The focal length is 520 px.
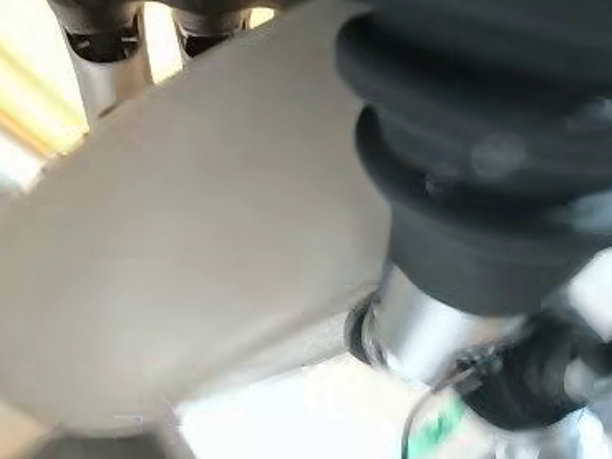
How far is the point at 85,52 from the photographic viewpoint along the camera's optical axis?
4.58 inches

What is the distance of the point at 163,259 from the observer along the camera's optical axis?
92 mm

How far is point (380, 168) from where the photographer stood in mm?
74

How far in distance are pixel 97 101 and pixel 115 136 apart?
5.3 centimetres

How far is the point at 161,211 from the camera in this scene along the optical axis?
8.8 centimetres

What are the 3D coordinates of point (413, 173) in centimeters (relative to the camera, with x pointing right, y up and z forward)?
(1.4, 0.7, 7.1)

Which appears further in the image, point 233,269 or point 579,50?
point 233,269

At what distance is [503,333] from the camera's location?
3.60 inches

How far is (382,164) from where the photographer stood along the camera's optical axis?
0.07 m

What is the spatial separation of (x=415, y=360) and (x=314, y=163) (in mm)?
43

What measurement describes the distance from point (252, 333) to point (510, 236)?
0.05m

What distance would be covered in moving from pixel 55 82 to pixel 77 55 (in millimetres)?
561

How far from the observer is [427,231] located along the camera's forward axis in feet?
0.25

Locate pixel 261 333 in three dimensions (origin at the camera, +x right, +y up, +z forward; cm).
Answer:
(-0.9, -2.0, 9.6)

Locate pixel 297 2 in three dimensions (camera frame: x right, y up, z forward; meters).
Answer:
(-0.002, 0.035, 0.083)

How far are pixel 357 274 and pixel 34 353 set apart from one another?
0.07 meters

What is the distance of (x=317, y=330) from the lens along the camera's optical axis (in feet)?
0.32

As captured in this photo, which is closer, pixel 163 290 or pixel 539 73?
pixel 539 73

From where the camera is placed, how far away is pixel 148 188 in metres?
0.09

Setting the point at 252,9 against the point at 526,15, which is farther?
the point at 252,9

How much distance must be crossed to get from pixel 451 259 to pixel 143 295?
0.183ft
